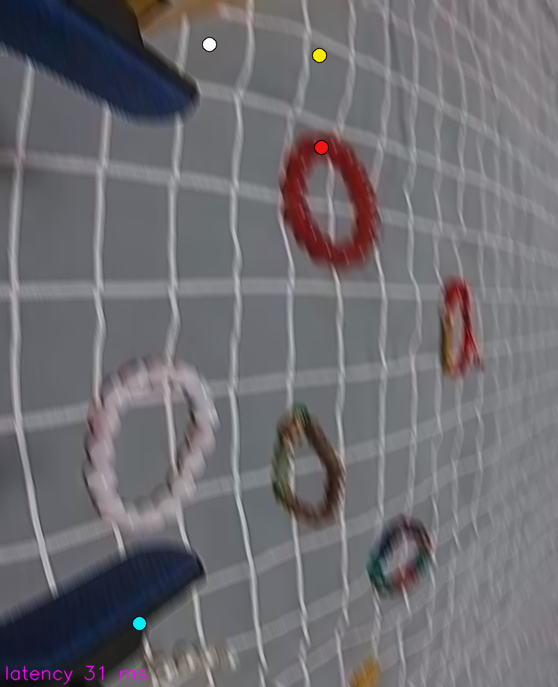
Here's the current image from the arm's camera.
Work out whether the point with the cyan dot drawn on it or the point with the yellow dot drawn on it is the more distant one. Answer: the point with the yellow dot drawn on it
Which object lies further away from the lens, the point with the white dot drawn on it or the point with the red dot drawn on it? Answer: the point with the red dot drawn on it
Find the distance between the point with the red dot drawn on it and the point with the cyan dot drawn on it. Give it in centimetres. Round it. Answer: 26 cm
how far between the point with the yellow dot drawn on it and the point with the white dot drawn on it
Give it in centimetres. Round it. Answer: 7 cm
